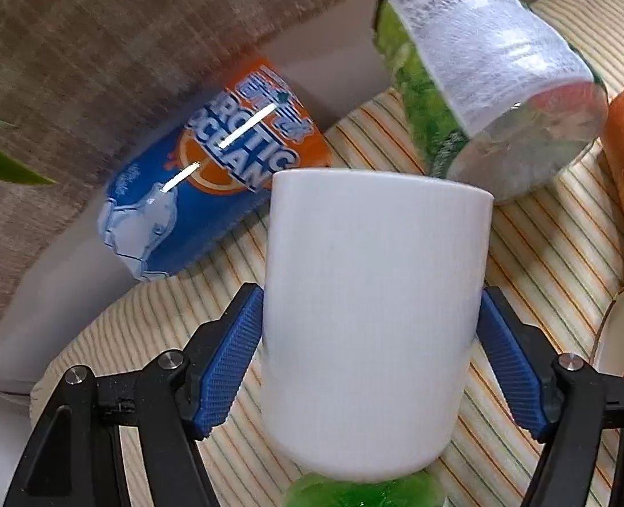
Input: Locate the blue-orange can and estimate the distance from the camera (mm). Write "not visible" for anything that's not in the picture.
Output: x=211, y=170, 151 mm
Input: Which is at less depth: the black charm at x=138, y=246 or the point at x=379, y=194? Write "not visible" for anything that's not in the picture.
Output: not visible
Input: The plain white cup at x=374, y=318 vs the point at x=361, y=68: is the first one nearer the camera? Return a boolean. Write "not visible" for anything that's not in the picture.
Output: true
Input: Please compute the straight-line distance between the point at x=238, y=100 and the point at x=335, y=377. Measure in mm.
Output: 122
